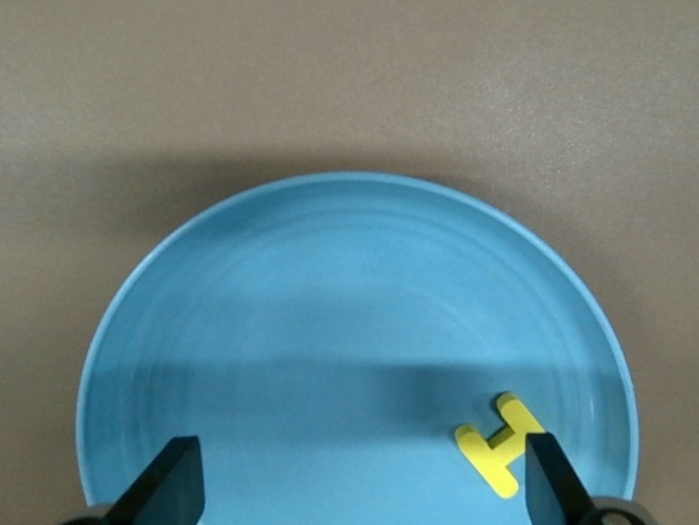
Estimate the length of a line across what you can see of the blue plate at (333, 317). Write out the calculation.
Physical size: about 18.7 cm
Edge pixels: (83, 376), (628, 376)
Size in pixels = 628 - 83 = 545 px
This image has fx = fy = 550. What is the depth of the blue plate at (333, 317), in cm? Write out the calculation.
Distance from the camera = focal length * physical size / size in pixels = 550 * 18.7 / 545 = 18.9 cm
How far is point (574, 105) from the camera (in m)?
0.200
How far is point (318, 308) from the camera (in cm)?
20.7
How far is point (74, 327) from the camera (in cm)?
21.4
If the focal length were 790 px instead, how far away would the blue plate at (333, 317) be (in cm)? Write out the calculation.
Distance from the camera = focal length * physical size / size in pixels = 790 * 18.7 / 545 = 27.1 cm
